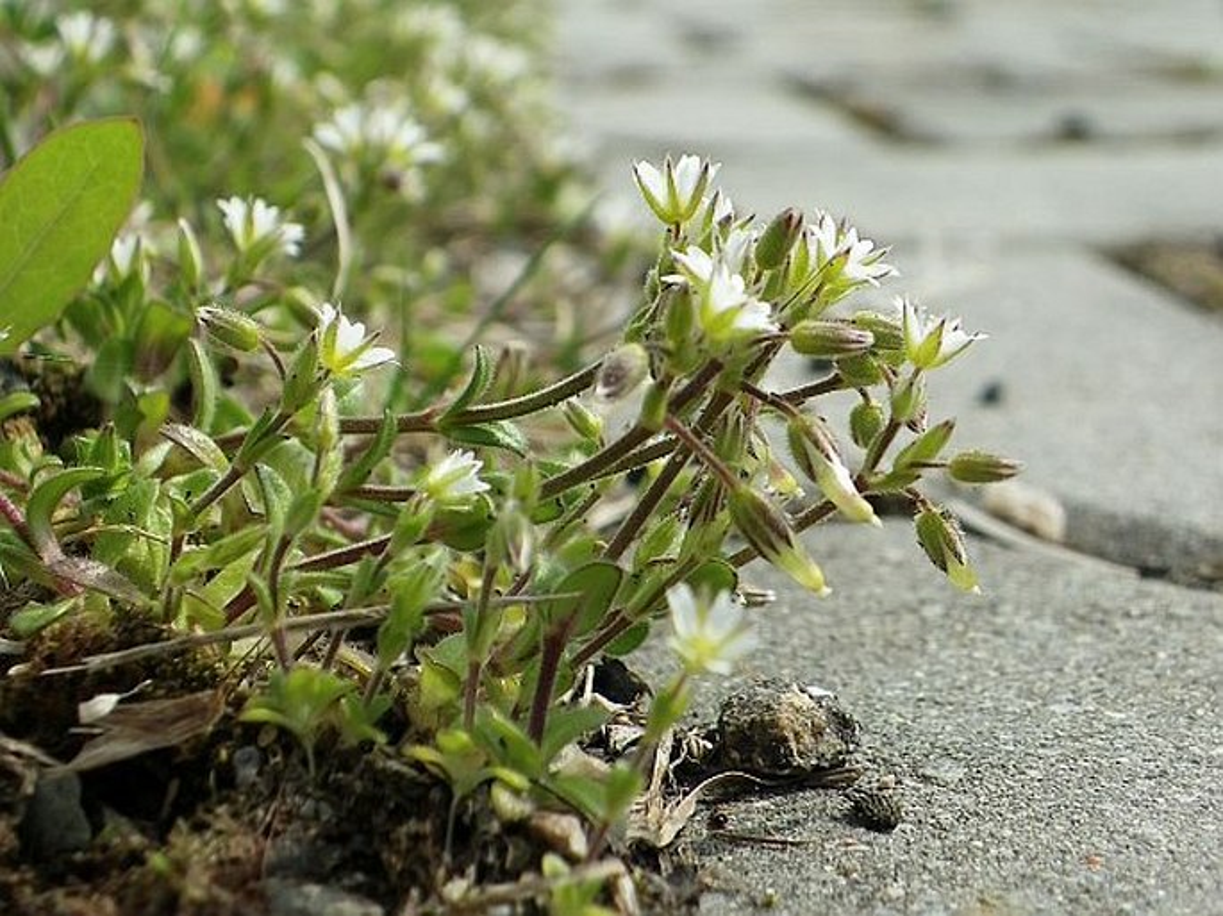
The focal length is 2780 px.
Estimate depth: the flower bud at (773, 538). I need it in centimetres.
18.4 cm
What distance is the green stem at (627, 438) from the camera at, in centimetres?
18.5 cm
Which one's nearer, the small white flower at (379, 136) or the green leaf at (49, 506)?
the green leaf
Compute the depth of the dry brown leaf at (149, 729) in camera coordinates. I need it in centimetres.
18.1 cm
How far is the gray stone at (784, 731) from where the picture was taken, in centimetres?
19.7 cm
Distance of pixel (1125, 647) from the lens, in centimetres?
22.4 cm
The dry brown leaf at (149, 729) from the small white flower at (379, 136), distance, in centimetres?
10.4 cm
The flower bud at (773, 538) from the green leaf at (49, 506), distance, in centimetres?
5.1 cm
